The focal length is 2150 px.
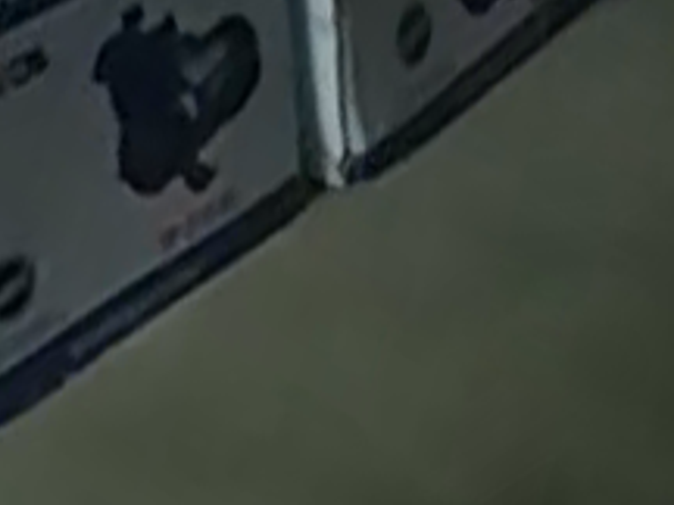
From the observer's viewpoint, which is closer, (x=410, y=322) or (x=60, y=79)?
(x=60, y=79)

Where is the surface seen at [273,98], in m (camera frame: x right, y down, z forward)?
(-0.040, -0.097, 1.359)

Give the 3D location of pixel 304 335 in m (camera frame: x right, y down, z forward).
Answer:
(-0.021, 0.054, 1.402)

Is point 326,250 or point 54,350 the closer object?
point 54,350

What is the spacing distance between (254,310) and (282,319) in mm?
20

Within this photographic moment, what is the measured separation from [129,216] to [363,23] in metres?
0.243

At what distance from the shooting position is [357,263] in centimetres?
140.2

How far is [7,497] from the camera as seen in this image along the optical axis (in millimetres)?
1137

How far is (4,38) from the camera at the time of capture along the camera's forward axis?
114.3 cm

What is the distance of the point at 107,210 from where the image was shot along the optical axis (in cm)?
123.9

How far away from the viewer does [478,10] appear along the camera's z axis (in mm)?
1538

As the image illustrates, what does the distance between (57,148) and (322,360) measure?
10.83 inches

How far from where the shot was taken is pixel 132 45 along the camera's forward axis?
4.050ft

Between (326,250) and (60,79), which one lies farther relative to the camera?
(326,250)

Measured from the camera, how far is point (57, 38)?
1183 millimetres

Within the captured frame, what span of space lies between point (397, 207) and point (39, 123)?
30.1 centimetres

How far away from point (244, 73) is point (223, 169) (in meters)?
0.064

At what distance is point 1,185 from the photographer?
115.6 centimetres

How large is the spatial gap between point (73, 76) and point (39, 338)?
5.99 inches

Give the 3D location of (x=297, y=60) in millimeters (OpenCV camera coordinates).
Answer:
(-25, -123, 1382)

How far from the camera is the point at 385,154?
4.635 feet
